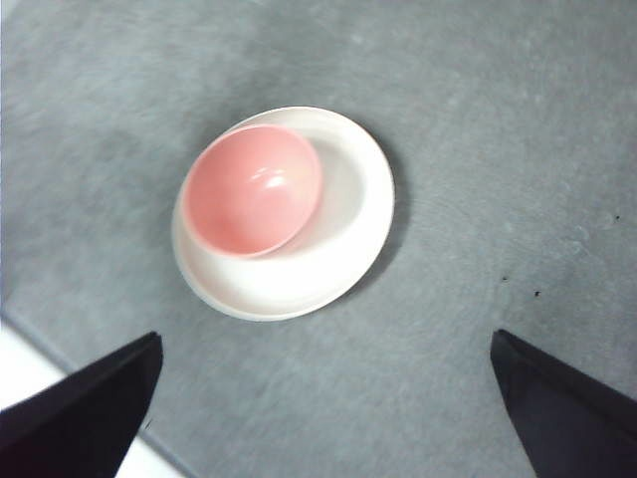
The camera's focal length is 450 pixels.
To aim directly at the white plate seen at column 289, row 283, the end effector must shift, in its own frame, down.
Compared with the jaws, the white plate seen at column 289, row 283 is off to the left.
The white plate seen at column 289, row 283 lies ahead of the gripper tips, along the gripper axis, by 0.241 meters.
